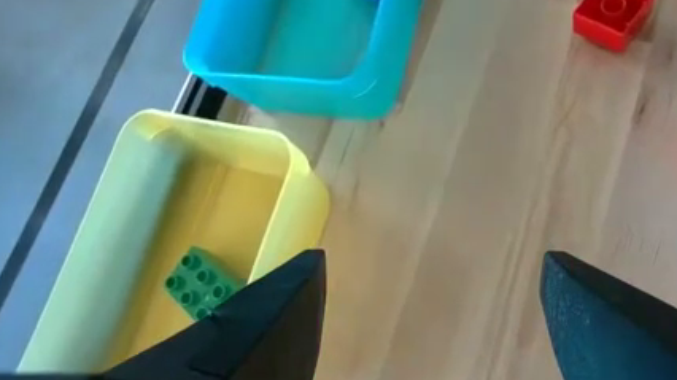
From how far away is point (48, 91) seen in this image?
1.949 metres

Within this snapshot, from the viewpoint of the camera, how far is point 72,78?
1.920 metres

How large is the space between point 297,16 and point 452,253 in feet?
0.701

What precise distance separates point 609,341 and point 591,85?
0.800ft

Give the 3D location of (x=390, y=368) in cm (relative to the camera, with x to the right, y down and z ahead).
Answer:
(2.9, 9.8, 28.2)

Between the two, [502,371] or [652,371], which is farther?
[502,371]

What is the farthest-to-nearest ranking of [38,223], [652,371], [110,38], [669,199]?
[110,38]
[38,223]
[669,199]
[652,371]

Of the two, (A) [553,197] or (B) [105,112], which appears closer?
(A) [553,197]

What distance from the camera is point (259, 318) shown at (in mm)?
75

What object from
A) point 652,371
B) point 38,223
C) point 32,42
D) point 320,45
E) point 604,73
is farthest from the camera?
point 32,42

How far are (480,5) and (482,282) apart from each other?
0.180 meters

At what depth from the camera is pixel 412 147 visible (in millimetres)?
317

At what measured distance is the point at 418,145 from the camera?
31.6 cm

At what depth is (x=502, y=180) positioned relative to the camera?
287mm

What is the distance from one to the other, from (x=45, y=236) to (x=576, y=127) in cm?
179.0

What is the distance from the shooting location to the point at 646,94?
267mm

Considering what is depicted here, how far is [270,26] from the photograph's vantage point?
0.386m

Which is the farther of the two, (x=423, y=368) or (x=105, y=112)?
(x=105, y=112)

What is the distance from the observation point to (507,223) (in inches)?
10.96

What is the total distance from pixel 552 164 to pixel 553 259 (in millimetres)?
197

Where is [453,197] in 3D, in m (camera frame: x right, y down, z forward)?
(0.068, 0.005, 0.296)

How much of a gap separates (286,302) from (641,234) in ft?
0.768

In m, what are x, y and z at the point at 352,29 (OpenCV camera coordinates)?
(0.011, -0.113, 0.362)
